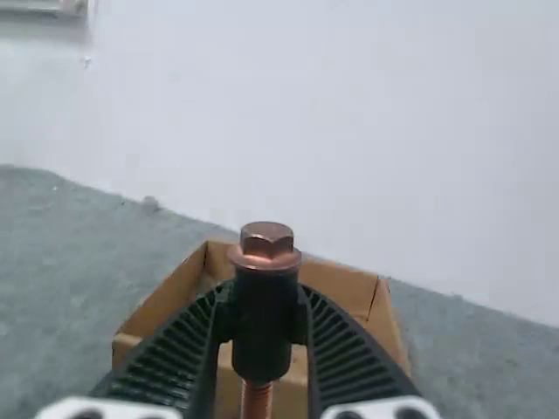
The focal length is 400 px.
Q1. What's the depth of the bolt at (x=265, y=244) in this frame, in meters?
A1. about 0.103 m

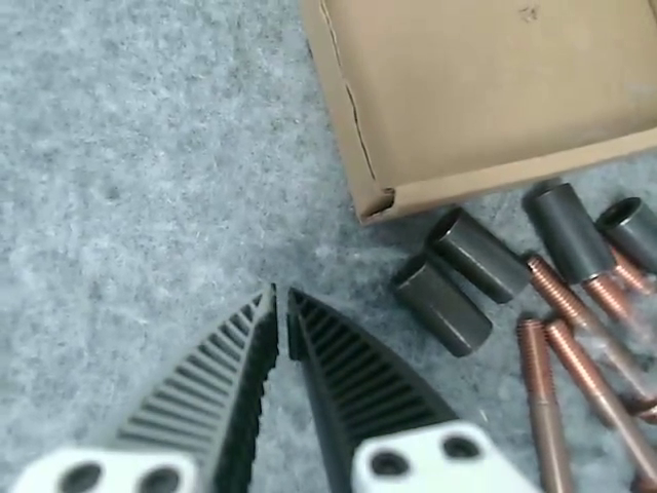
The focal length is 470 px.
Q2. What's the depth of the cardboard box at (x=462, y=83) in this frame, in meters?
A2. about 0.178 m

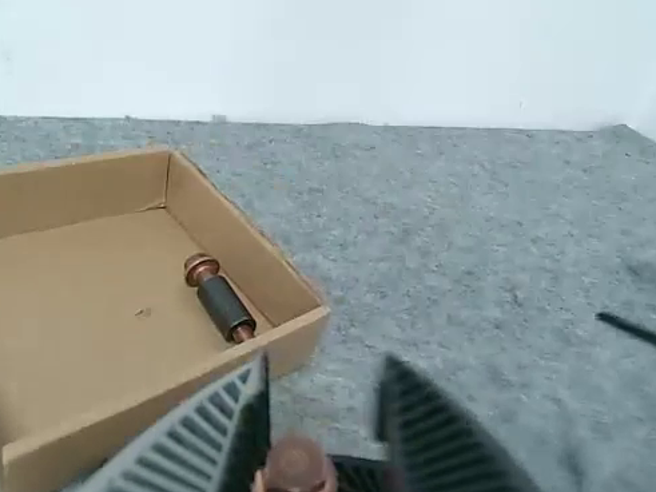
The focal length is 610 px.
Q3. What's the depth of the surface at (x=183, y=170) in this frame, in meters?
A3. about 0.381 m

